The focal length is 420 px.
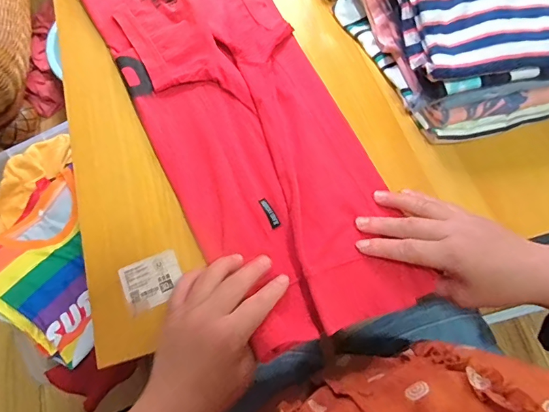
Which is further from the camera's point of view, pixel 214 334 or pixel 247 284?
pixel 247 284

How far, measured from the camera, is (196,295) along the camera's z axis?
37.9 cm

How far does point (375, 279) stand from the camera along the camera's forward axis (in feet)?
1.39

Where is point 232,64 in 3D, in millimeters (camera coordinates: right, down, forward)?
(-54, -178, 502)

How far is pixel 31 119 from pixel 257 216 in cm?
77.2

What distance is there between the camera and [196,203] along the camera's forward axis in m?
0.45

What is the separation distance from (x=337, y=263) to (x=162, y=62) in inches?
12.76

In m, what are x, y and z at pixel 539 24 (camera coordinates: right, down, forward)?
(0.292, -0.203, 0.471)

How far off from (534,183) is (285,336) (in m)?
0.34

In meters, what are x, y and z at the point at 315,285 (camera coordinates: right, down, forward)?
(0.037, 0.073, 0.406)

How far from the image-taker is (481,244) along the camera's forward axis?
15.95 inches

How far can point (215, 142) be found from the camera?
471mm

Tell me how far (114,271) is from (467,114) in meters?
0.42

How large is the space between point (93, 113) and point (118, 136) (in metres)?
0.05

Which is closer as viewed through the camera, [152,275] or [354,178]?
[152,275]

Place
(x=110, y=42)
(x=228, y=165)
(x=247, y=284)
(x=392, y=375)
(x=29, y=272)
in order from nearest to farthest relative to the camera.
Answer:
1. (x=392, y=375)
2. (x=247, y=284)
3. (x=228, y=165)
4. (x=110, y=42)
5. (x=29, y=272)

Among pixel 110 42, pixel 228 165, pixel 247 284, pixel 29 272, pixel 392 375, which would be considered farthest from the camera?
pixel 29 272

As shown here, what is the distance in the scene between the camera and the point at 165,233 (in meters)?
0.44

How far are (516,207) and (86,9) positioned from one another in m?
0.59

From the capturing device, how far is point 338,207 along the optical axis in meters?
0.45

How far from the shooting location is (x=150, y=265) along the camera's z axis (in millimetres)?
422

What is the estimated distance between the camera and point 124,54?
1.665 feet

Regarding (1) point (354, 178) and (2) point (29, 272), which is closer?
(1) point (354, 178)
